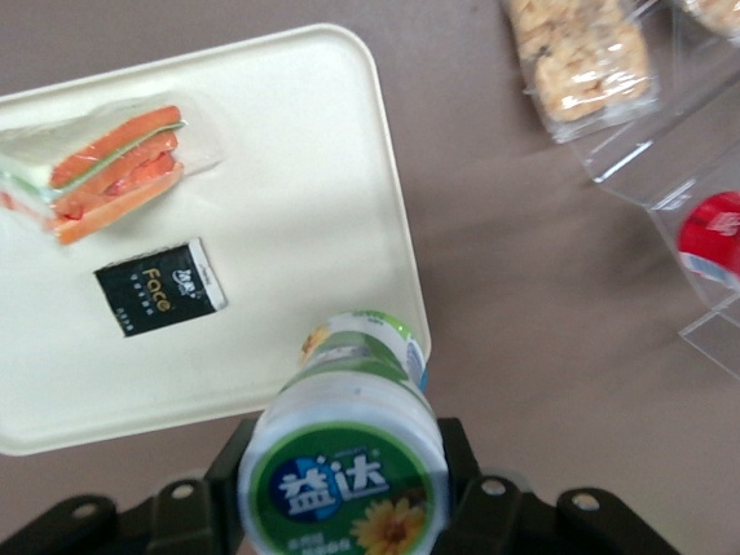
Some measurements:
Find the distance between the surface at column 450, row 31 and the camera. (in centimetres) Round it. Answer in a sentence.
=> Relative to the camera, the surface at column 450, row 31 sits at a depth of 33 cm.
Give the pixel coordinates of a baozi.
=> I'd need a view that shows the baozi, and this one doesn't.
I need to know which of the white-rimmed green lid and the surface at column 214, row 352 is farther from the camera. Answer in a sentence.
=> Comparing the white-rimmed green lid with the surface at column 214, row 352, the object at greater depth is the surface at column 214, row 352.
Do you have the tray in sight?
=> Yes.
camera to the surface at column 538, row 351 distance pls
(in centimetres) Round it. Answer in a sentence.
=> The estimated depth of the surface at column 538, row 351 from the camera is 40 cm.
